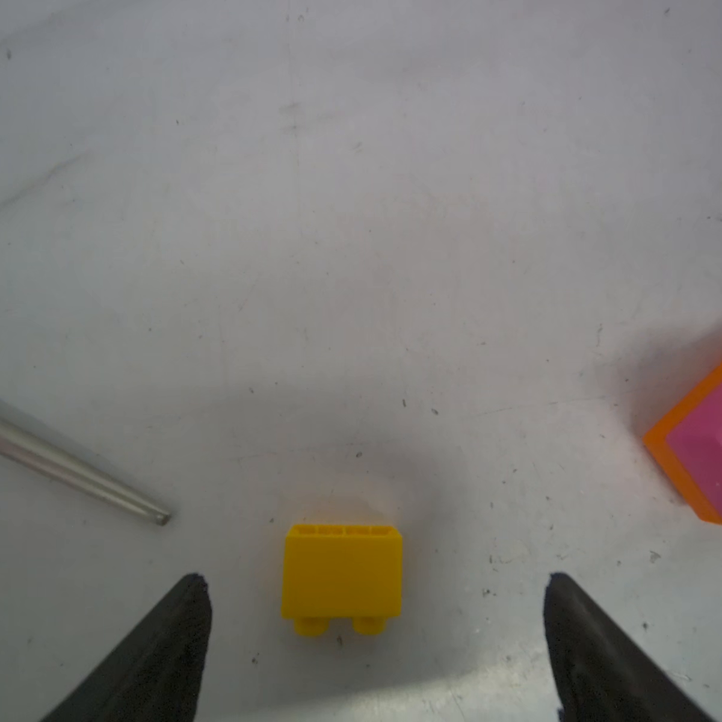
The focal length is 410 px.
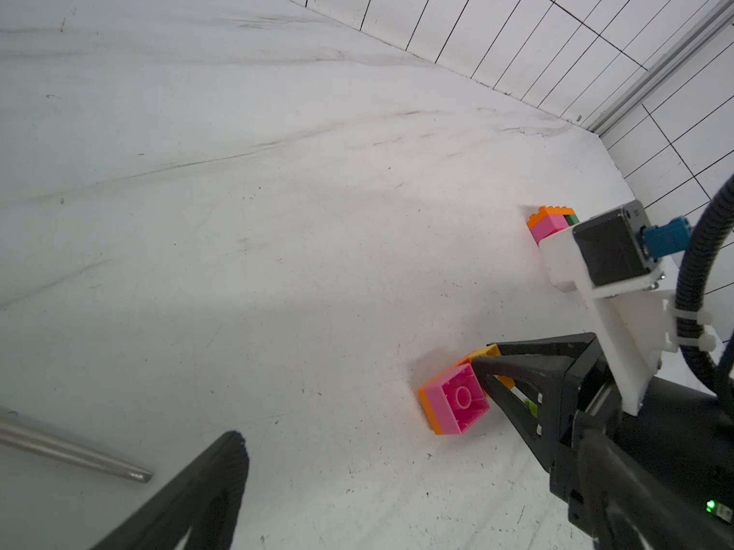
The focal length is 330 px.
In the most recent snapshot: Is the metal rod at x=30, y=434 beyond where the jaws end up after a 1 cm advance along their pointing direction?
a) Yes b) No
a) Yes

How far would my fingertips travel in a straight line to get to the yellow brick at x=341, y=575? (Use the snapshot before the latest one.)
1.2 cm

